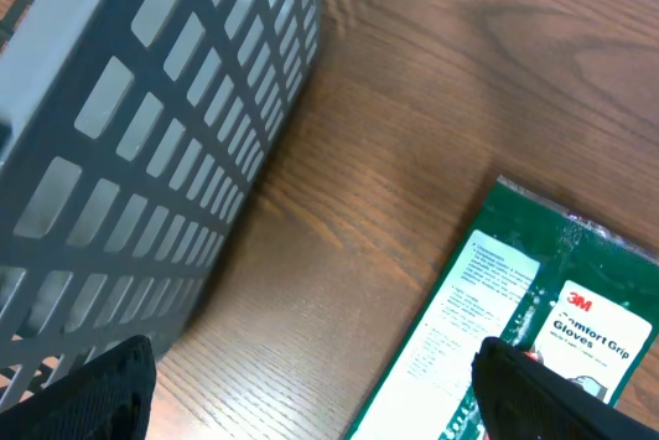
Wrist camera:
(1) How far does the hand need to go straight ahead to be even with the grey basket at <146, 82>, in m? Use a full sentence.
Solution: Along the gripper's pointing direction, the grey basket at <146, 82> lies ahead of the fingertips by 0.092 metres.
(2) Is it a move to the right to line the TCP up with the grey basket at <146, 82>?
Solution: no
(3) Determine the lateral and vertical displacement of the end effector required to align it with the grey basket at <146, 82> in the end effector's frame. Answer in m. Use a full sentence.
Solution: The sideways and vertical offset from the gripper's axis to the grey basket at <146, 82> is 0.063 metres left and 0.051 metres up.
